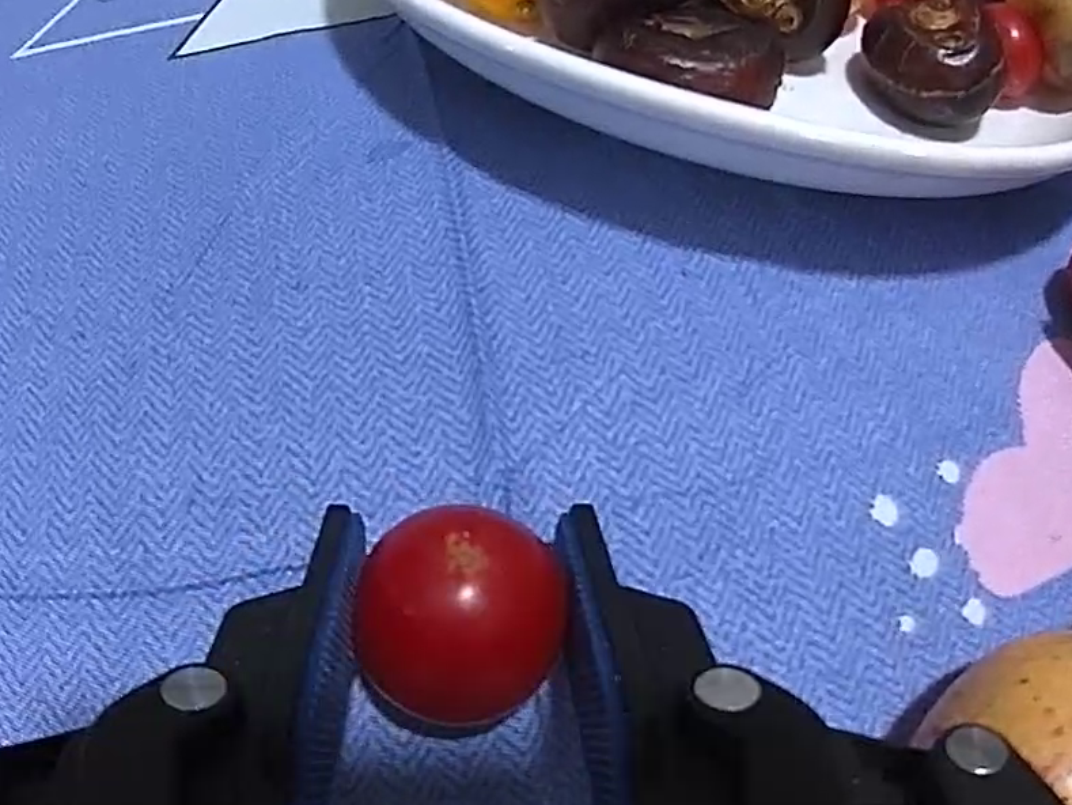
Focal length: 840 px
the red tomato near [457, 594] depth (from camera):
10.1cm
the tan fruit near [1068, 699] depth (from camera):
7.9cm
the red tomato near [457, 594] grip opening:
2.8cm
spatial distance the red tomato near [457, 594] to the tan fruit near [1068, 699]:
8.4cm
